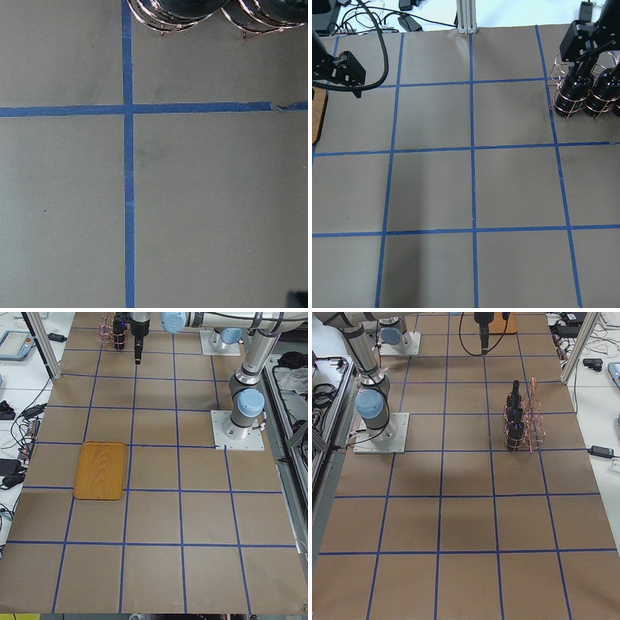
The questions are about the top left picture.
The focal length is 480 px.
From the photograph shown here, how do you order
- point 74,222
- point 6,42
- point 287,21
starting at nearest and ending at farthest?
point 287,21, point 6,42, point 74,222

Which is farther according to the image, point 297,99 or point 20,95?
point 297,99

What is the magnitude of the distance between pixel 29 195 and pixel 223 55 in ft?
0.85

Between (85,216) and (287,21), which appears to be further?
(85,216)

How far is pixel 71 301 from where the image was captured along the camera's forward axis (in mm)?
536

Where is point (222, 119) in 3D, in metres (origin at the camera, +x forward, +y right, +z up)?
(0.526, 0.074, 0.038)

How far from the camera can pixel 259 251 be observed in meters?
0.55

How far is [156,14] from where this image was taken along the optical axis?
1.255 ft

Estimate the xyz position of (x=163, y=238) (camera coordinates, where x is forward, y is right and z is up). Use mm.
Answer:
(538, 10, -93)

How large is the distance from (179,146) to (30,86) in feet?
0.57

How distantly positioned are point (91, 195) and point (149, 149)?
0.08 metres

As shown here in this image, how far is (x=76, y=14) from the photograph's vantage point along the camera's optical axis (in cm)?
49.2

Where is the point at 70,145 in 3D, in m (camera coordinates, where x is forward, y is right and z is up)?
(0.512, -0.090, 0.009)

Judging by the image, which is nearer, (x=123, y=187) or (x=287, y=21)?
(x=287, y=21)

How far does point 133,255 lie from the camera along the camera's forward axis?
53.7 centimetres

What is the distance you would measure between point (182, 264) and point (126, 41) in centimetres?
25.3

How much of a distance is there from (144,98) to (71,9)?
0.399 ft

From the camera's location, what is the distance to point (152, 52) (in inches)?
19.95

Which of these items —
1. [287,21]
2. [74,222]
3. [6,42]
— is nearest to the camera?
[287,21]

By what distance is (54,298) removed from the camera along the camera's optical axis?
53.4cm

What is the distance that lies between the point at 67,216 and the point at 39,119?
0.11 meters

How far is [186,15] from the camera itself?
354 mm

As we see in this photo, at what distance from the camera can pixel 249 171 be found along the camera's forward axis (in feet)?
1.76
